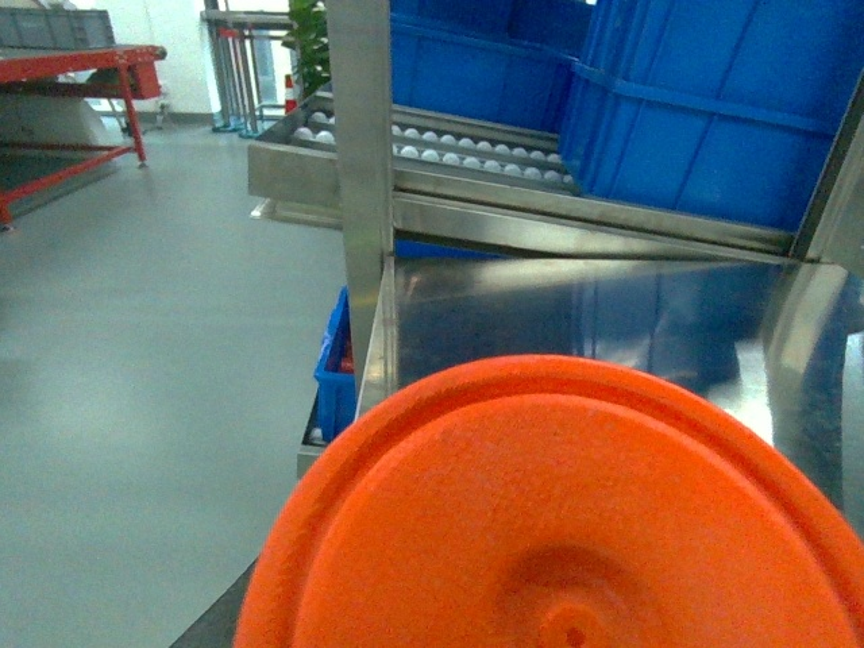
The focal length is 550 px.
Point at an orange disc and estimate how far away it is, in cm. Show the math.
Location: (567, 513)
Opposite edges: (288, 501), (828, 501)
Span in the image = 828 - 288 = 540 px
Real span: about 7.7 cm
Distance = focal length * real span / span in the image = 550 * 7.7 / 540 = 7.8 cm
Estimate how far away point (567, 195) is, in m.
0.75
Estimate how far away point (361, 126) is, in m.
0.63
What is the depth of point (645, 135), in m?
0.75
